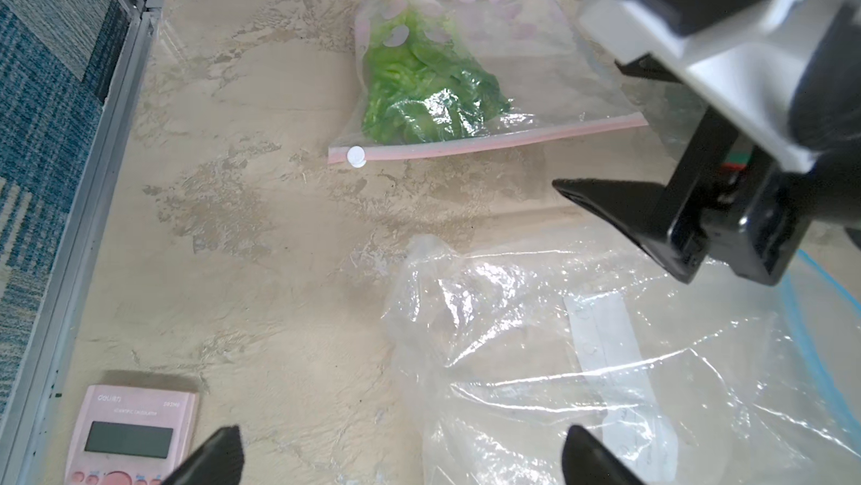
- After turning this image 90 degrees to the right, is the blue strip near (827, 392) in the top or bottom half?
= bottom
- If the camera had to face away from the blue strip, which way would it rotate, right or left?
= left
